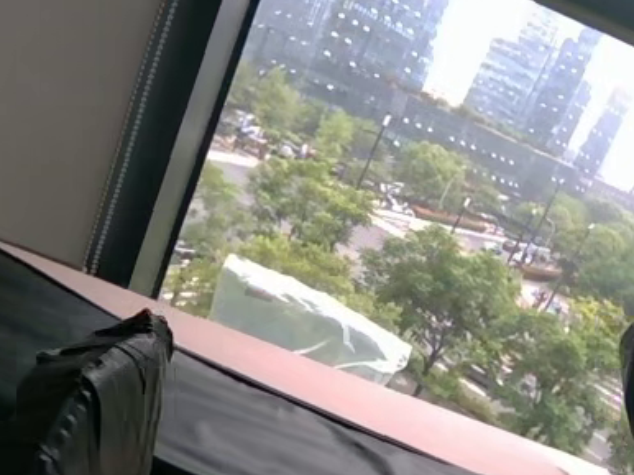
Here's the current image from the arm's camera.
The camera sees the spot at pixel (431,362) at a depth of 0.951 meters.
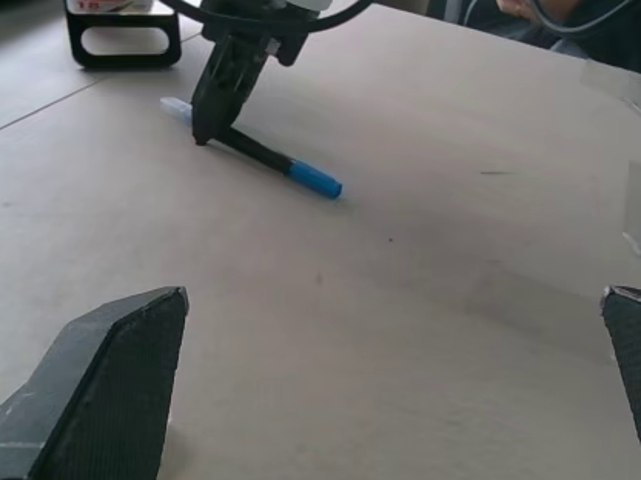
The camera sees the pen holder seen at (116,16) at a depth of 0.445 meters.
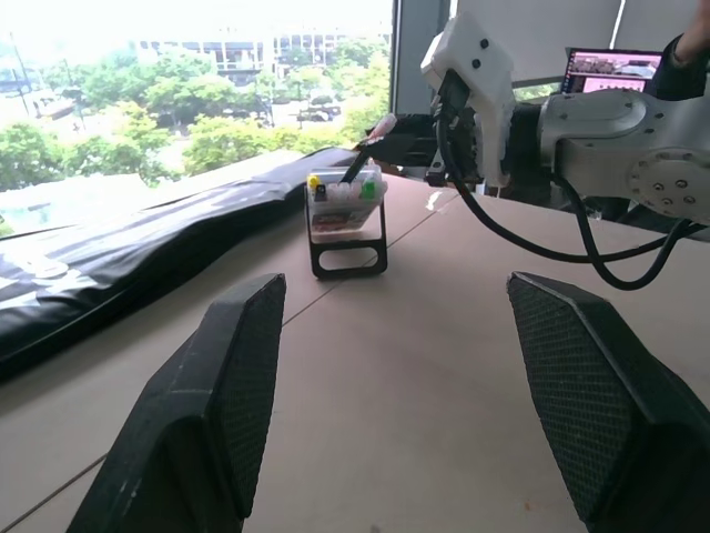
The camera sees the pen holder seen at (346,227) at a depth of 0.457 meters.
